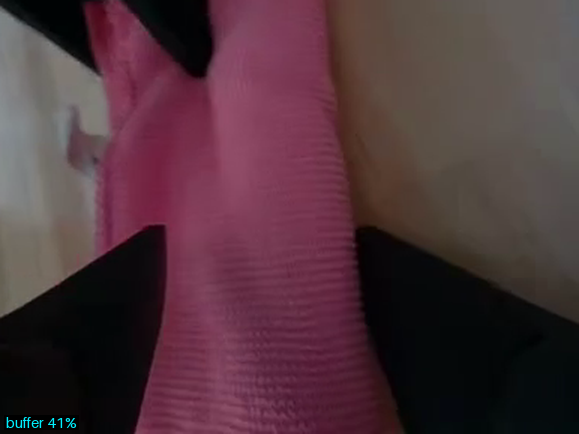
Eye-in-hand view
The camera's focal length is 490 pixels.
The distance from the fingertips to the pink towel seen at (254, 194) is 0.6 inches.
